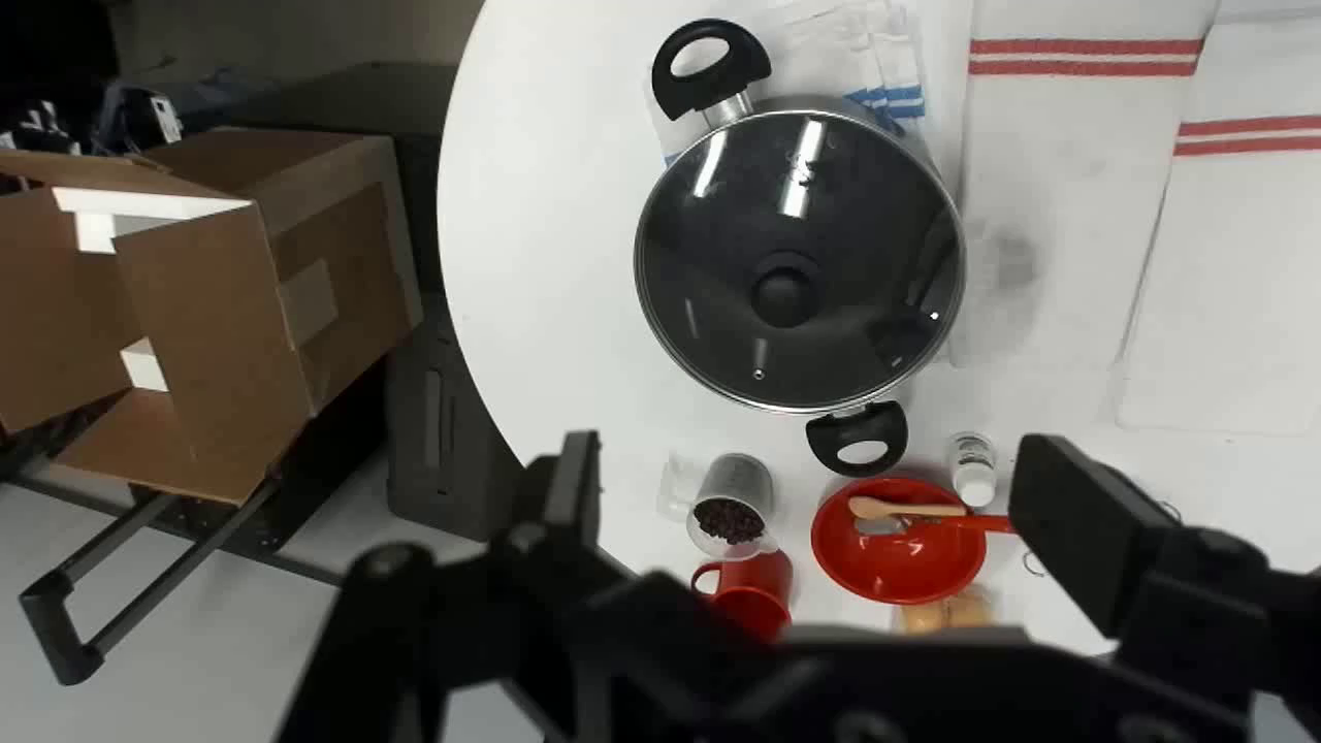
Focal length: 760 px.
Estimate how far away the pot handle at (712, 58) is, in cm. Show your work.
Real size ≈ 7.9 cm
Opposite edges: (651, 89), (756, 37)
Apparent size = √((756 - 651)² + (89 - 37)²) = 117 px
Distance = focal length × real size / apparent size = 760 × 7.9 / 117 = 51.3 cm
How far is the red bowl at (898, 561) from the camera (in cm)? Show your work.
Real size ≈ 16.8 cm
Opposite edges: (812, 541), (985, 541)
Apparent size = 985 - 812 = 173 px
Distance = focal length × real size / apparent size = 760 × 16.8 / 173 = 73.8 cm
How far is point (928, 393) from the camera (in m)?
0.723
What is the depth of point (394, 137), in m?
0.919
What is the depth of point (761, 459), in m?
0.810
